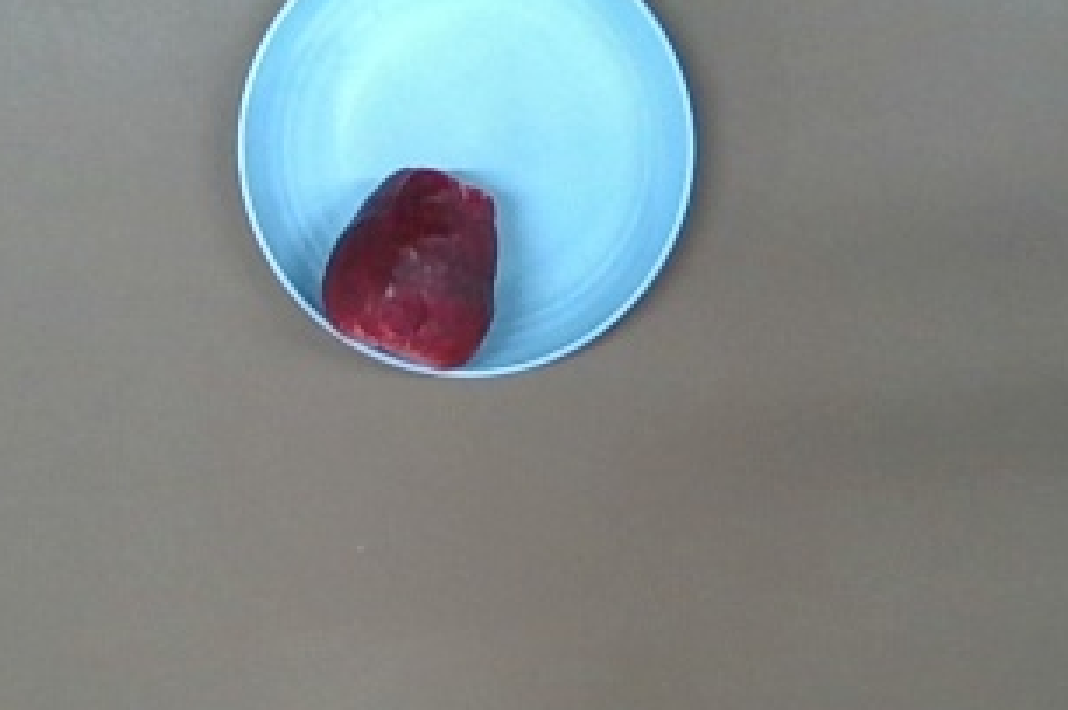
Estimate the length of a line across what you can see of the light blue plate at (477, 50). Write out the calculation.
True size ≈ 19.9 cm
Opposite edges: (239, 148), (691, 148)
Size in the image = 691 − 239 = 452 px
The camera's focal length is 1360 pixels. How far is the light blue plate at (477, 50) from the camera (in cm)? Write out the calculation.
Depth = focal length × true size ÷ size in the image = 1360 × 19.9 ÷ 452 = 59.9 cm
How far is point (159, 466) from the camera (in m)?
0.65
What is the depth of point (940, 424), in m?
0.63
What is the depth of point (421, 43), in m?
0.60
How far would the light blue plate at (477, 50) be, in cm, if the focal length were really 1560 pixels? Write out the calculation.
Depth = focal length × true size ÷ size in the image = 1560 × 19.9 ÷ 452 = 68.7 cm
